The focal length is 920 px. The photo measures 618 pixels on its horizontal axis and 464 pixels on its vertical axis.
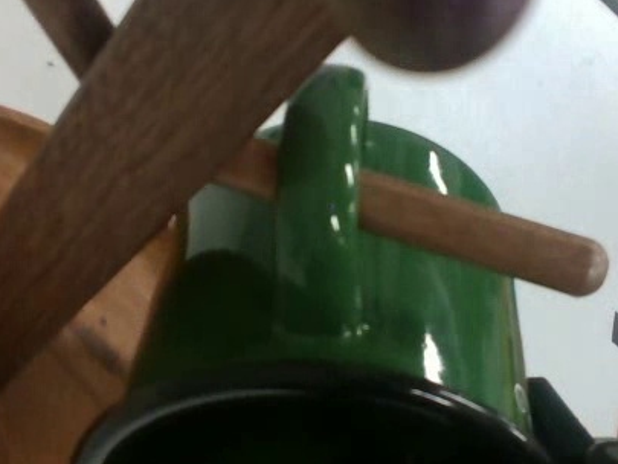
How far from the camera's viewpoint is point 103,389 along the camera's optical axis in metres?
0.259

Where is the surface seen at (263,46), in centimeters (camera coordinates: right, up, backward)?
(-0.5, 2.2, -11.3)

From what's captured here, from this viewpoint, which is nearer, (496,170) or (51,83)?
(51,83)

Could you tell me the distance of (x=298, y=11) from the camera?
0.352 ft

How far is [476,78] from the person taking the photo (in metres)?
0.434

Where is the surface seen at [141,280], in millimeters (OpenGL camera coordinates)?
(-50, -15, -280)

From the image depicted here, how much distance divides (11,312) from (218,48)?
93 millimetres

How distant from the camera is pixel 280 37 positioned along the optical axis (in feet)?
0.365

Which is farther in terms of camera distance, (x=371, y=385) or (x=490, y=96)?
(x=490, y=96)

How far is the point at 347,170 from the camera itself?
13.5 cm

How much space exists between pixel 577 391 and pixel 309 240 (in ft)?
0.927

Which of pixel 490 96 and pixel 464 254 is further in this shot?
pixel 490 96

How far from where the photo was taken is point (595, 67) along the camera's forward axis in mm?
494

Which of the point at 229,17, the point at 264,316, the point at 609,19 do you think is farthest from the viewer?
the point at 609,19

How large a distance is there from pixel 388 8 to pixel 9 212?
9.1 centimetres

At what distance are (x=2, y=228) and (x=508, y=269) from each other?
0.291 feet

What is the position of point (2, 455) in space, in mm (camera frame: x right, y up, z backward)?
(-77, -57, -237)

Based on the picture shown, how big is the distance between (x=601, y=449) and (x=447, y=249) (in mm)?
39

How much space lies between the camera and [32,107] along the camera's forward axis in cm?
30.2

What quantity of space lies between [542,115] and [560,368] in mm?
135

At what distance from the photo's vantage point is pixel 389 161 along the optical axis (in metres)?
0.166

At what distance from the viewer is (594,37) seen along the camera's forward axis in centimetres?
50.6

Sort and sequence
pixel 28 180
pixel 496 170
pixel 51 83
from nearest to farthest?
1. pixel 28 180
2. pixel 51 83
3. pixel 496 170
